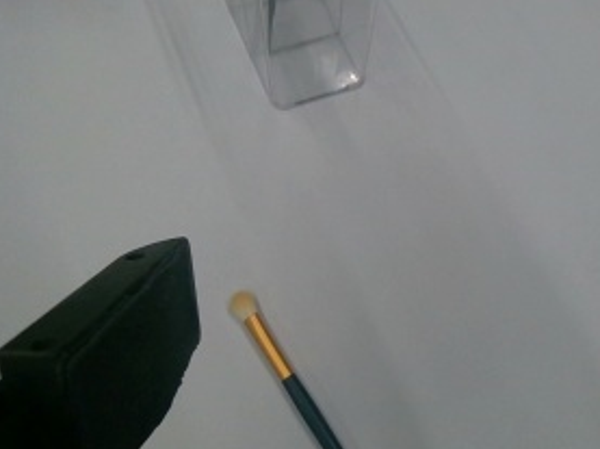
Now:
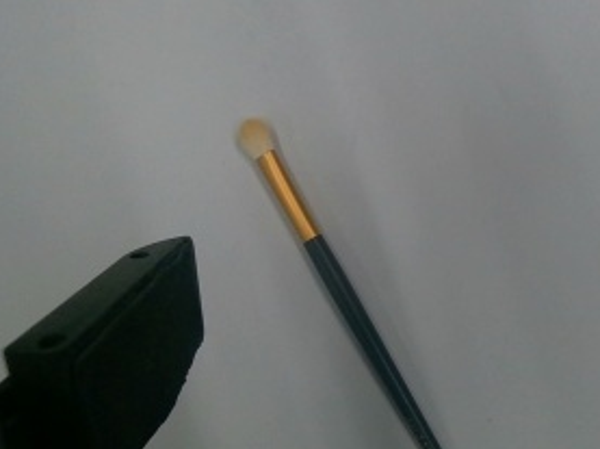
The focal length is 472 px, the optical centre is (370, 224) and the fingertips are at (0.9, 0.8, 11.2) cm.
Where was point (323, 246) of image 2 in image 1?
[298, 383]
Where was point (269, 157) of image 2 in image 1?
[254, 319]
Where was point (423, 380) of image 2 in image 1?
out of view
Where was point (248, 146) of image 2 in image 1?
[237, 312]
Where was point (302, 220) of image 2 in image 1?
[279, 363]
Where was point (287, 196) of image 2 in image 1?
[267, 346]
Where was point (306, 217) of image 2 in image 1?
[283, 361]
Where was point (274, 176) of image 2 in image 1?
[257, 333]
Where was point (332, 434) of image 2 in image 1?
out of view
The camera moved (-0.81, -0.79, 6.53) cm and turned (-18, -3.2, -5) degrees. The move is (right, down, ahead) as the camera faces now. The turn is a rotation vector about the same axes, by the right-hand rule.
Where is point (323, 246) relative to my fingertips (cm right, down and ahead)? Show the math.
In image 1: (298, 383)
Lens distortion: small, but the parallax is too slight for a reliable depth
Estimated depth ≈ 16.6 cm
Right of the camera = (x − centre x) × depth ÷ focal length = (323 − 370) × 16.6 ÷ 472 = -1.7 cm
Down from the camera = (y − centre y) × depth ÷ focal length = (246 − 224) × 16.6 ÷ 472 = 0.8 cm
Offset = (right, down, depth) − fingertips = (-1.7, 0.8, 16.6) − (0.9, 0.8, 11.2) = (-2.6, 0.0, 5.4) cm
Between the fingers? no
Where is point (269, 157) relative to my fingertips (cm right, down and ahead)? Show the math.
In image 1: (254, 319)
Lens distortion: small, but the parallax is too slight for a reliable depth
Estimated depth ≈ 16.5 cm
Right of the camera = (x − centre x) × depth ÷ focal length = (269 − 370) × 16.5 ÷ 472 = -3.5 cm
Down from the camera = (y − centre y) × depth ÷ focal length = (157 − 224) × 16.5 ÷ 472 = -2.3 cm
Offset = (right, down, depth) − fingertips = (-3.5, -2.3, 16.5) − (0.9, 0.8, 11.2) = (-4.4, -3.1, 5.3) cm
Between the fingers? no
